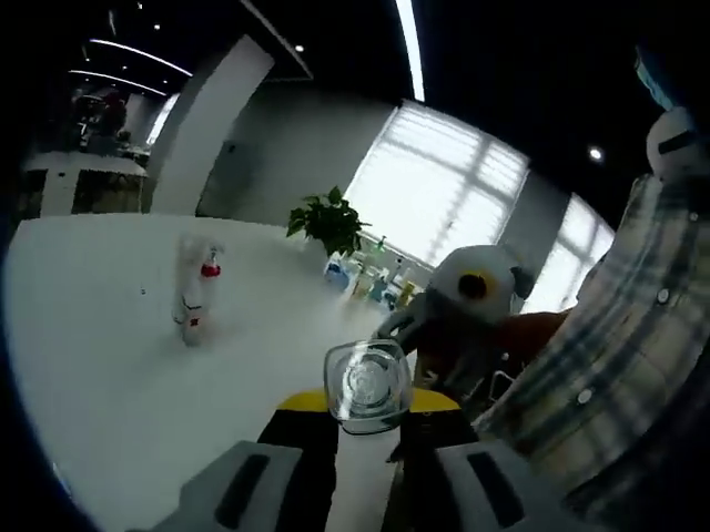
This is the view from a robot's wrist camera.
Operator: What distance separates the surface at (415, 409) from the camera in centimetres? Answer in JSON.
Robot: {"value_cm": 9}
Operator: Pick the nearer of the surface at (538, 237) and the surface at (285, 251). Answer in JSON.
Robot: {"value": "surface at (285, 251)"}
Operator: Roughly how far is the surface at (538, 237) from the surface at (292, 369) in the actual scene in centimetres? Answer in JSON.
Robot: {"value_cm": 278}
